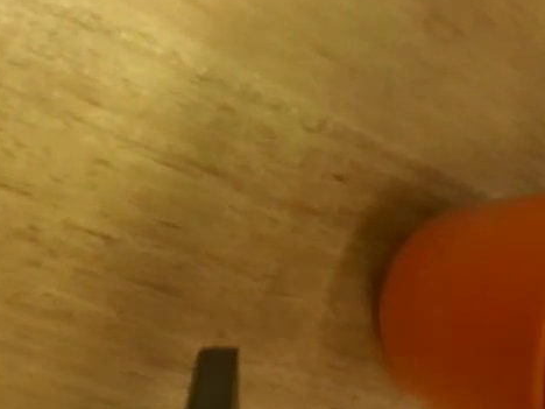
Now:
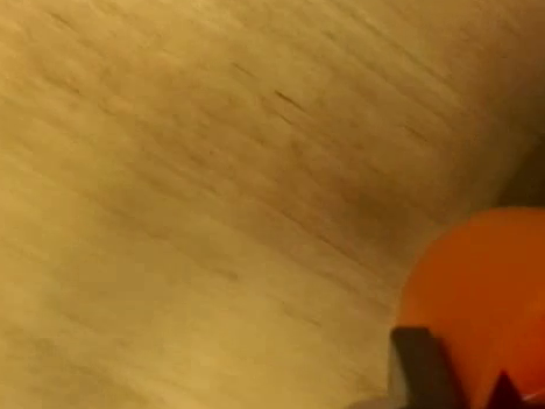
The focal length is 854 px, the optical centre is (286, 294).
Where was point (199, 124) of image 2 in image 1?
[330, 364]
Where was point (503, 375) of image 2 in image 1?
on the gripper
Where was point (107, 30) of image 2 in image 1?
[209, 282]
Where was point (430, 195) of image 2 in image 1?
out of view
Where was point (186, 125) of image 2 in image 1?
[315, 369]
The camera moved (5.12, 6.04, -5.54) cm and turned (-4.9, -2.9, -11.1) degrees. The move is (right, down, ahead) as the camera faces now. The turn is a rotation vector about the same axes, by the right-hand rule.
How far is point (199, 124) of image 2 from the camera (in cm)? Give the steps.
Match in image 1: (330, 364)
Lens distortion: small
Corrected for the turn = (330, 364) rotated by (4.9, 2.9, 11.1) degrees = (366, 303)
Disparity in y = 303 − 124 = 179 px
Pixels from centre = 303 − 294 = 9 px
Depth = (focal length × move down − pixels from centre × move ahead) ÷ disparity = (854 × 6.04 − 9 × (-5.54)) ÷ 179 = (5158.16 − (-49.86)) ÷ 179 = 5208.02 ÷ 179 = 29.1 cm
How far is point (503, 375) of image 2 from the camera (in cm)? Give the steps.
Match in image 1: it moves with the camera, so can't triangulate
Estimated depth ≈ 14.6 cm
